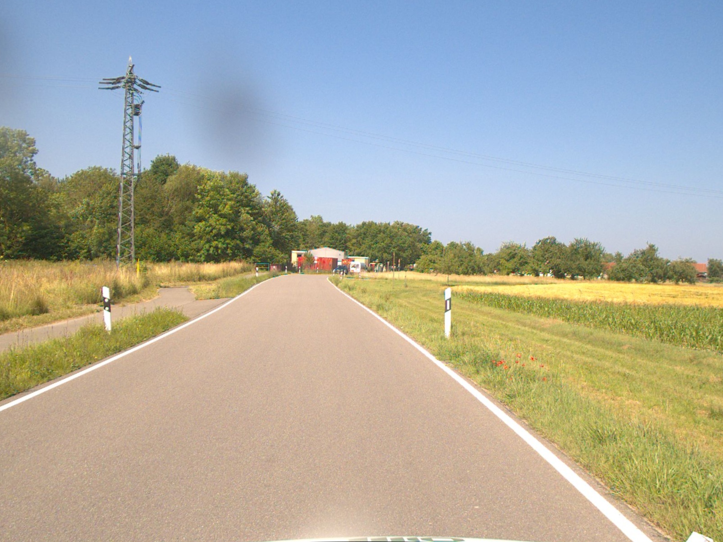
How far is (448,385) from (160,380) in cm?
392

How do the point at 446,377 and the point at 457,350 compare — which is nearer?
the point at 446,377

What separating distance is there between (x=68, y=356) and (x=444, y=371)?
19.1 ft

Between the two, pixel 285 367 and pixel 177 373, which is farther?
pixel 285 367

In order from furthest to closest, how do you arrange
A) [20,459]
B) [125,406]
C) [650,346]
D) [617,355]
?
[650,346] → [617,355] → [125,406] → [20,459]

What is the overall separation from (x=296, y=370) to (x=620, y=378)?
24.7 feet

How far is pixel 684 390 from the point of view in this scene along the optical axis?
14.1 meters

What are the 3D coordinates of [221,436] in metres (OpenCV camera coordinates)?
(-1.28, 1.44, 6.66)

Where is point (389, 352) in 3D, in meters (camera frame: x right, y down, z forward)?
(0.51, 1.44, 13.41)

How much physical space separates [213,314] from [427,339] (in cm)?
1043

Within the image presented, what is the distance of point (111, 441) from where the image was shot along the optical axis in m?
6.51

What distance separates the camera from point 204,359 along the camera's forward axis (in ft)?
40.0

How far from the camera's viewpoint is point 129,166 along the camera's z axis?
4798 centimetres

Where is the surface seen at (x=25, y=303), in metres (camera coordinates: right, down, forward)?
(-10.10, 0.94, 22.06)

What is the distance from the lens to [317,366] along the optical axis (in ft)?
37.2

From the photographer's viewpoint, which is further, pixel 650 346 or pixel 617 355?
pixel 650 346

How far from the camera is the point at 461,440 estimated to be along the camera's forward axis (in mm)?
6587

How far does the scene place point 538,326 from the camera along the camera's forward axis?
99.9 ft

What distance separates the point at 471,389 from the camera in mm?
9398

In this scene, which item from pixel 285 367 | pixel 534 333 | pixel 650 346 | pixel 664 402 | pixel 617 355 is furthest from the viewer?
pixel 534 333

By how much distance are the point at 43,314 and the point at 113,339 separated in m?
10.5

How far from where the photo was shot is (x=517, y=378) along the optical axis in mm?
9168

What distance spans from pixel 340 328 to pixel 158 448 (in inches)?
495
